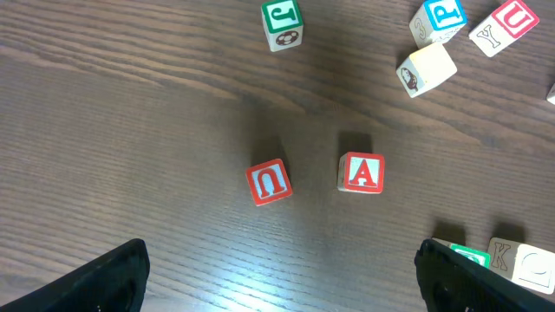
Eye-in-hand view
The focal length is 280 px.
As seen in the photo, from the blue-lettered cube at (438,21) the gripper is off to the left.
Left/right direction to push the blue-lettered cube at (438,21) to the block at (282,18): left.
